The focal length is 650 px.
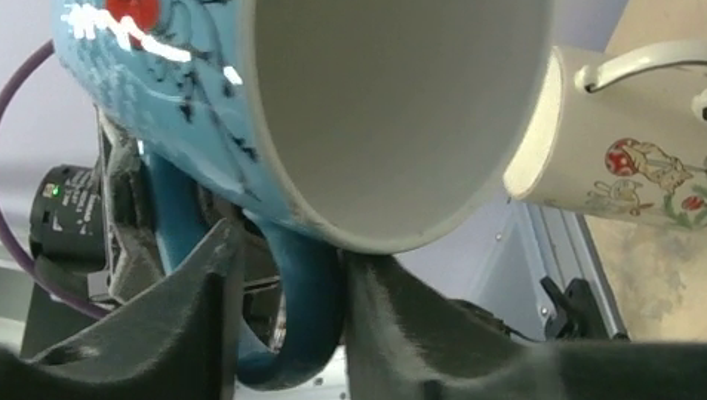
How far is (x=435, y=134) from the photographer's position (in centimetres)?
14.4

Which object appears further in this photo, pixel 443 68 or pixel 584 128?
pixel 584 128

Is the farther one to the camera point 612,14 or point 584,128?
point 612,14

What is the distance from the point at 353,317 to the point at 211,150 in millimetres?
36

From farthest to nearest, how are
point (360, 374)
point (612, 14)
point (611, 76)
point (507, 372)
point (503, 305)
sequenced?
1. point (503, 305)
2. point (612, 14)
3. point (611, 76)
4. point (360, 374)
5. point (507, 372)

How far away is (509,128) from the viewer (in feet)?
0.449

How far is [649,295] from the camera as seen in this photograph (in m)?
0.456

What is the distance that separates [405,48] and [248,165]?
69 millimetres

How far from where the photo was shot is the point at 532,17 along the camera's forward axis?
0.438ft

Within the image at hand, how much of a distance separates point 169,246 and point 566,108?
0.280 meters

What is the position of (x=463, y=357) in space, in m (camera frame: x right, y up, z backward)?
(0.012, -0.017, -0.074)

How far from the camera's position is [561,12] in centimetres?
58.9

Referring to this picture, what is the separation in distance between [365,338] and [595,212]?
0.352 m

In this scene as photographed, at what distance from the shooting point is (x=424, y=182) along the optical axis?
0.137 meters

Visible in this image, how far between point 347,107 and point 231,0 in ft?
0.246

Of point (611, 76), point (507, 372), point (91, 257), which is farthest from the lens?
point (611, 76)

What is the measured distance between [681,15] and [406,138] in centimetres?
41.6

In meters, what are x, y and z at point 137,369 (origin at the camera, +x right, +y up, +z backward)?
(-0.021, -0.017, -0.063)

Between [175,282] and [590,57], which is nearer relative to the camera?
[175,282]

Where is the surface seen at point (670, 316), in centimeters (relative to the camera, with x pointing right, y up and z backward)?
(20.1, -7.3, -43.0)

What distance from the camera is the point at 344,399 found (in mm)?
480

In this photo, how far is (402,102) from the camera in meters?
0.150

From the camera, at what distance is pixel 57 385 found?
4.2 cm
